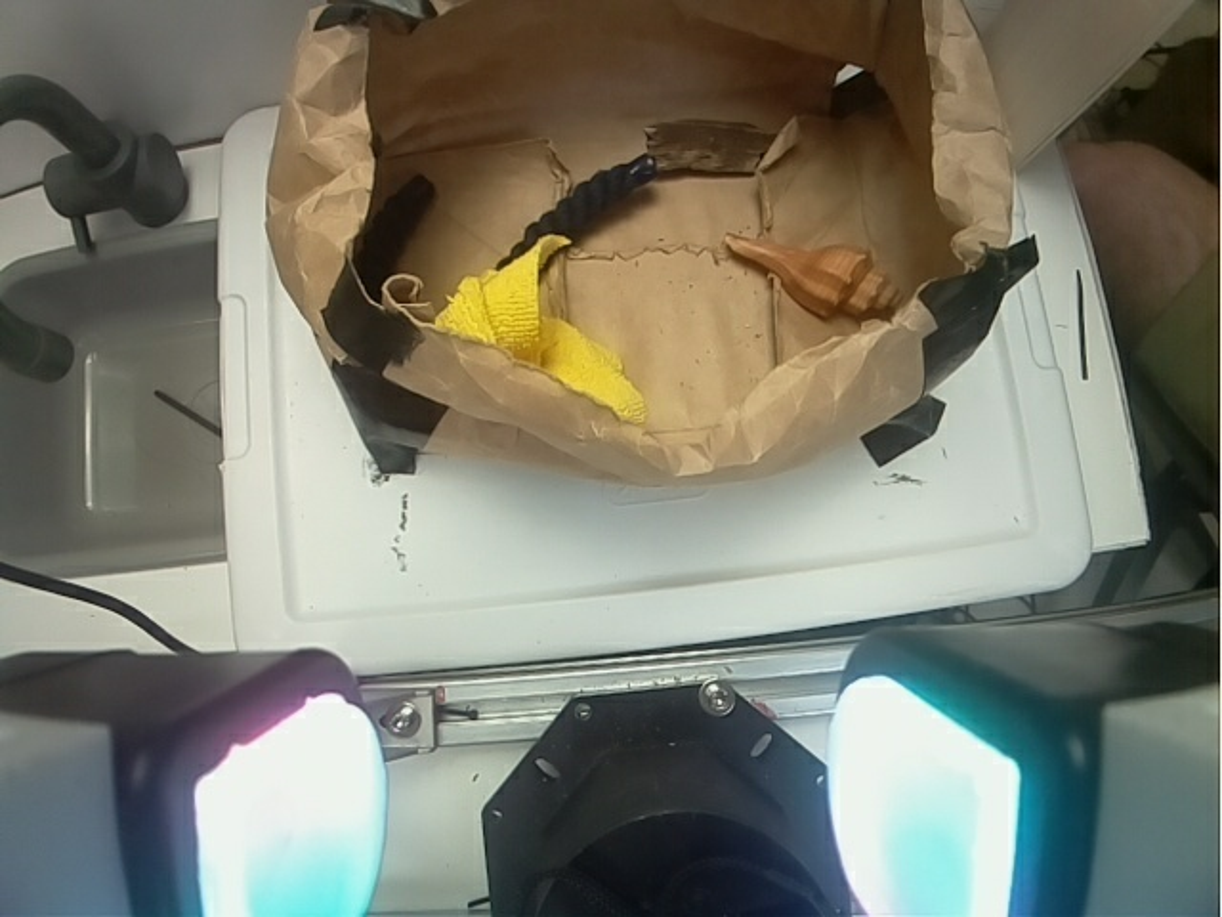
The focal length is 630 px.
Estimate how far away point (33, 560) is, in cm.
35.6
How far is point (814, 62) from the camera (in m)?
0.295
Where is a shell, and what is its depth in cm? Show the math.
Pixel: (820, 272)
Opposite edges: (808, 311), (814, 248)
Apparent span = √((814 - 808)² + (311 - 248)²) = 63 px
Physical span ≈ 2.8 cm
Depth = focal length × physical span / apparent span = 630 × 2.8 / 63 = 28.0 cm
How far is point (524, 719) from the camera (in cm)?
28.6
